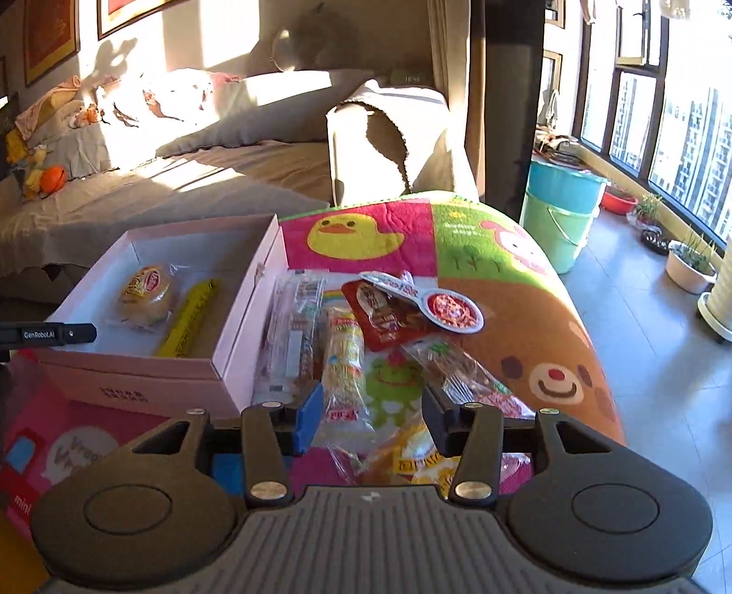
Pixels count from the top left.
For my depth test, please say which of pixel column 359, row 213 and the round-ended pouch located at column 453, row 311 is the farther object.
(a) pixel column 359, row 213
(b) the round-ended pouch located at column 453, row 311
(a)
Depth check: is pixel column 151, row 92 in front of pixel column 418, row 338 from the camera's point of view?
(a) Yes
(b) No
(b)
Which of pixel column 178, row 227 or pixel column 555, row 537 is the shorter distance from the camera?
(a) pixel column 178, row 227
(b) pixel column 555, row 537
(b)
